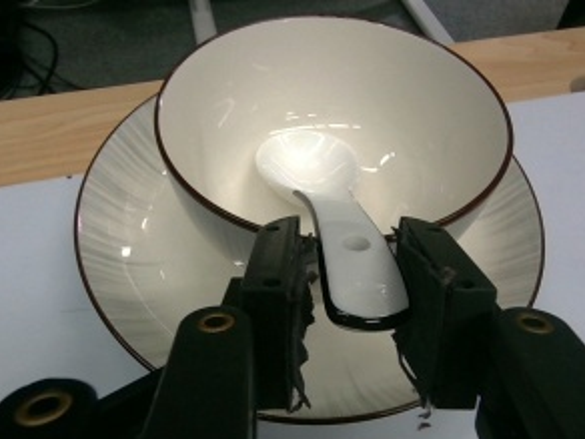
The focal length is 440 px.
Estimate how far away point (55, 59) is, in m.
1.28
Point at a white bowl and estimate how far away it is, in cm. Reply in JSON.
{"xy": [345, 77], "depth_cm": 17.9}
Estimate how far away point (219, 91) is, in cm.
16.3
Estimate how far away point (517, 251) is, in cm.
16.6
